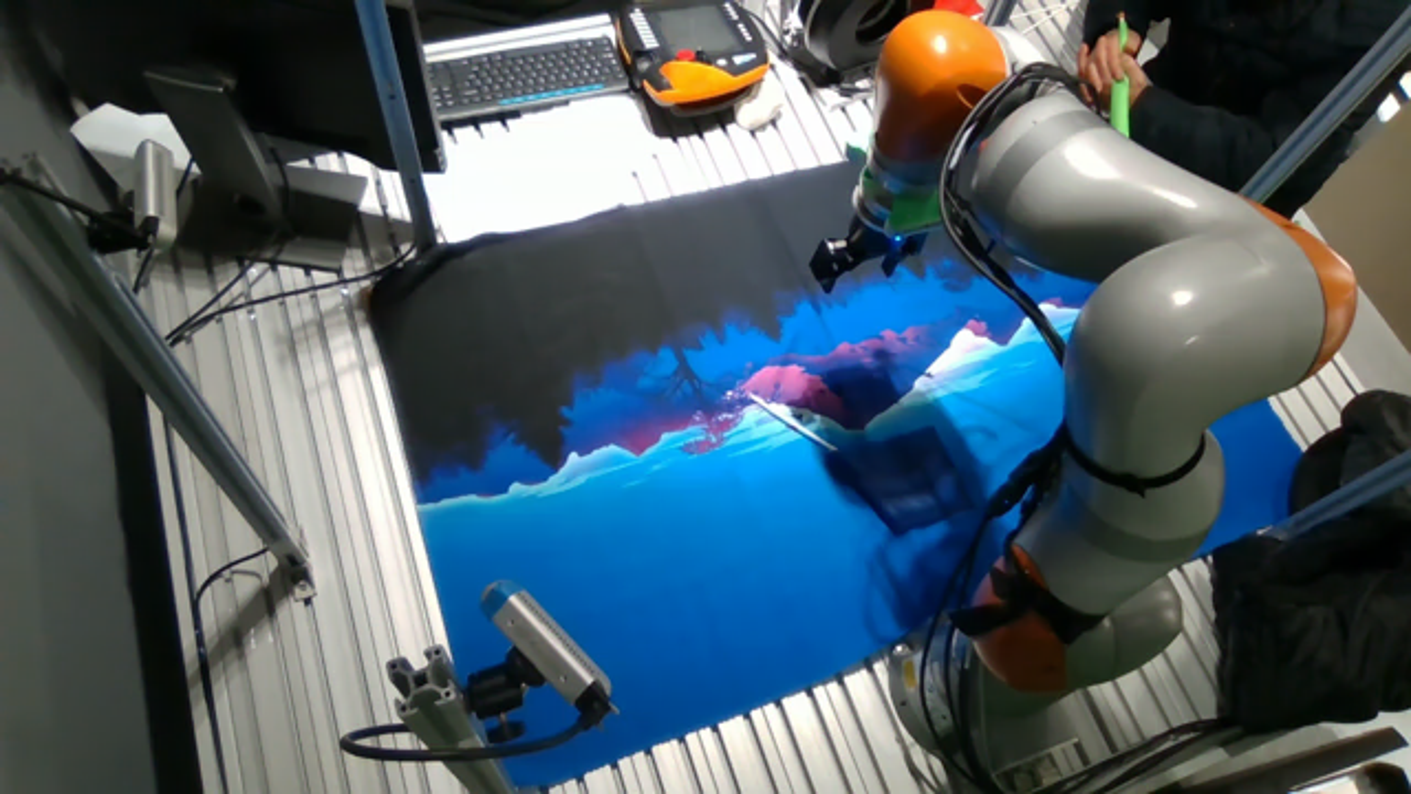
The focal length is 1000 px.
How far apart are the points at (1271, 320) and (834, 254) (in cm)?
59.7
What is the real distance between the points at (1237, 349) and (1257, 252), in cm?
7.9
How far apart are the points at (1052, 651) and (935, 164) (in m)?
0.504
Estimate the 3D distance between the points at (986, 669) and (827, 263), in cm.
52.6
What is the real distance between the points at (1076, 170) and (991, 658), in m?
0.466
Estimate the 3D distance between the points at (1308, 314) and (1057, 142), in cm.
24.4
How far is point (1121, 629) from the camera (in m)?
0.961
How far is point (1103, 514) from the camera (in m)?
0.854
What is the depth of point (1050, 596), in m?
0.919
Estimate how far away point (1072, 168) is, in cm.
83.0
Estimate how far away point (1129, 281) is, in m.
0.734
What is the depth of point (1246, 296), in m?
0.706
